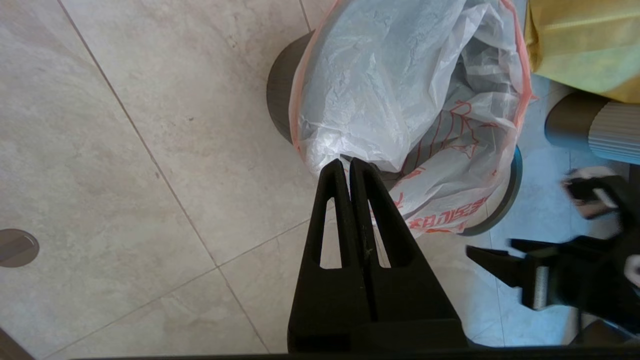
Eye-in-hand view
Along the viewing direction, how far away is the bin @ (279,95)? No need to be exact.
Its depth is about 501 millimetres.
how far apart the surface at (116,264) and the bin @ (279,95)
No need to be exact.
Close to 380 millimetres.
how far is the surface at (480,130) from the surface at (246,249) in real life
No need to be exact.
Estimated: 434 millimetres.
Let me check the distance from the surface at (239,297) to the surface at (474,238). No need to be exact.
Looks like 580 millimetres.
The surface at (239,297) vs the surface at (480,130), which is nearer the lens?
The surface at (480,130) is the nearer one.
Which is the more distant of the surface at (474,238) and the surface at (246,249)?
The surface at (474,238) sits farther back.
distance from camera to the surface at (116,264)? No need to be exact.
The camera is 524 millimetres from the surface at (116,264).
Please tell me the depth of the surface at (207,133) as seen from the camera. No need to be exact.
The depth is 518 millimetres.
